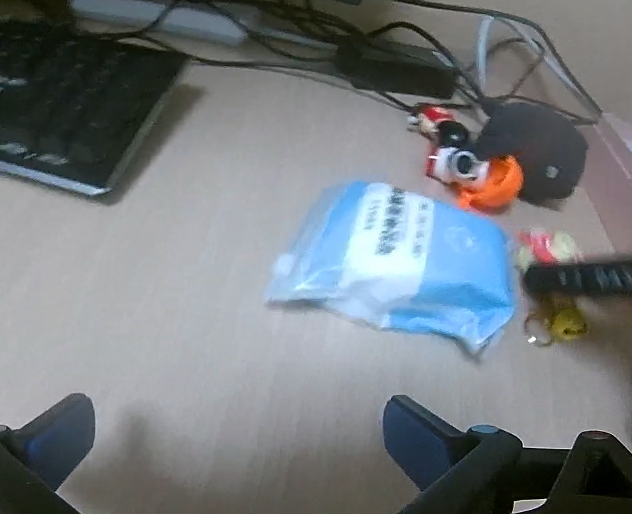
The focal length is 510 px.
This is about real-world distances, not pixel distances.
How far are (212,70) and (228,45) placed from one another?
5.5 cm

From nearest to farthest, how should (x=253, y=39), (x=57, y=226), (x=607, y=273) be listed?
(x=607, y=273) < (x=57, y=226) < (x=253, y=39)

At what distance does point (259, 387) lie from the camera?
0.202 m

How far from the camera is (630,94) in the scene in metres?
0.466

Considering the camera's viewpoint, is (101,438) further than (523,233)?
No

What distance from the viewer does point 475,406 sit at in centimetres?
22.5

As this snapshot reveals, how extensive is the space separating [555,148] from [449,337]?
0.176 metres

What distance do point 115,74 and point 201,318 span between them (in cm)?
16.3

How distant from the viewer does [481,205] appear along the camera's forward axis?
1.094 feet

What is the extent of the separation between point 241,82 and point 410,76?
15.3 cm

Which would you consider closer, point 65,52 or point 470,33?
point 65,52

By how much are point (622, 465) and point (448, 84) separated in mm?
421

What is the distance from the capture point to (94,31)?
1.288 ft

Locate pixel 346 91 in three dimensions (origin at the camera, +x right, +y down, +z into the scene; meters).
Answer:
(0.029, -0.140, 0.416)

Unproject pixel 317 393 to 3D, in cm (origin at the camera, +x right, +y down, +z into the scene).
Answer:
(0.1, 5.7, 20.8)

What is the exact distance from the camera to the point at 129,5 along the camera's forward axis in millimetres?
399

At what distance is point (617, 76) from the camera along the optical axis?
1.499 ft

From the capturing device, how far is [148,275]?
226 millimetres

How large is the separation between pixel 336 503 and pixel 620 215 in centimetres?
33.4

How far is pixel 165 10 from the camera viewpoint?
40.3 cm

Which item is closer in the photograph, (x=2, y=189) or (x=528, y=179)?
(x=2, y=189)

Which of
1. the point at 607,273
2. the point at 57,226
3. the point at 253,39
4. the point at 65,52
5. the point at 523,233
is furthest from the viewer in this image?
the point at 253,39

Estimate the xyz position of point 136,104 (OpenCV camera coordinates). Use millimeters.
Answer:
(-100, -88, 270)
